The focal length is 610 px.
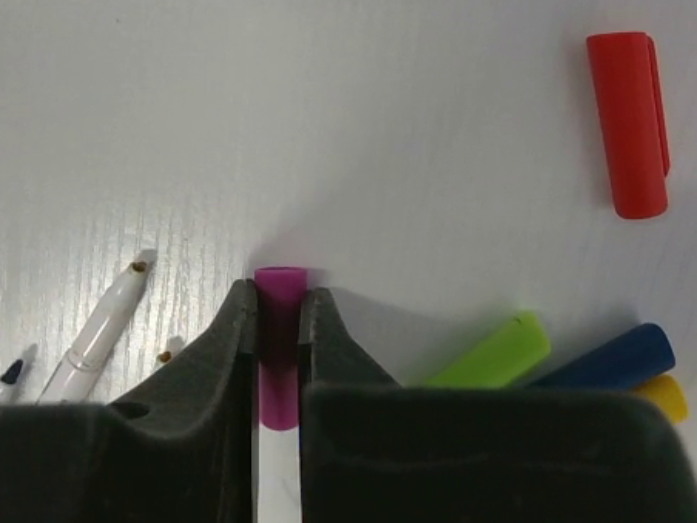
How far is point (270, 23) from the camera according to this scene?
130mm

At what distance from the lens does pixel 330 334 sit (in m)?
0.11

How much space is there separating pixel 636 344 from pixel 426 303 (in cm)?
5.0

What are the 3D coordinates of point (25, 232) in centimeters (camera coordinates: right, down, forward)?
(-7.9, -0.7, 14.3)

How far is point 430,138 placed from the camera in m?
0.14

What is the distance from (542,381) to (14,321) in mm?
135

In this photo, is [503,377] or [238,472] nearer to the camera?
[238,472]

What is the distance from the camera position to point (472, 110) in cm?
13.7

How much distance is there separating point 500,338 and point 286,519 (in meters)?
0.08

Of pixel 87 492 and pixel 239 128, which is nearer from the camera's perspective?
pixel 87 492

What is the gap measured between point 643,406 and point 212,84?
0.12 meters

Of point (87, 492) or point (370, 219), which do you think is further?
point (370, 219)

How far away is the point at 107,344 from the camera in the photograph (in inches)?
5.90

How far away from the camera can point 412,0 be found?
0.13 m

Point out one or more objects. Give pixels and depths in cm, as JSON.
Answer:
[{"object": "green cap", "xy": [491, 352], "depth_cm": 15.0}, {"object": "red cap", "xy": [628, 124], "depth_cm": 13.2}, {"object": "magenta cap", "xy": [279, 283], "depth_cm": 14.0}]

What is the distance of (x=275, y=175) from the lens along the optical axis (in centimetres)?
14.1

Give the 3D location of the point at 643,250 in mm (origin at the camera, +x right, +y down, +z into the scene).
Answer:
(71, -3, 149)

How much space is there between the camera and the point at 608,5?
0.13 meters
